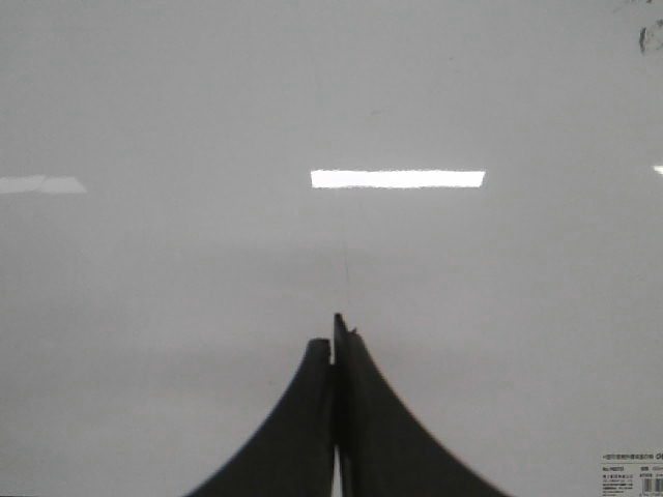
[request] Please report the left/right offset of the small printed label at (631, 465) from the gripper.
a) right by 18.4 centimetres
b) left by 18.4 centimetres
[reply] a
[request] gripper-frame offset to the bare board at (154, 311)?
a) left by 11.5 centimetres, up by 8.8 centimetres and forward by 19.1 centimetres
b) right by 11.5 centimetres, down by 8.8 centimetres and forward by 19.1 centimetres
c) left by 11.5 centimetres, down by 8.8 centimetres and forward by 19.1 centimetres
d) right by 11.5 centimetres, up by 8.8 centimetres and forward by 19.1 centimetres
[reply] c
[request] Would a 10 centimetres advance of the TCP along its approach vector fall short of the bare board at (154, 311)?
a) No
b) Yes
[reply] b
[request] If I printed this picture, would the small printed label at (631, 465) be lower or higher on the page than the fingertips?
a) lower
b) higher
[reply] a
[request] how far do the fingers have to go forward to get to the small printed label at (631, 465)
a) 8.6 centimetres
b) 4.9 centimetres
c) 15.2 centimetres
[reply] c
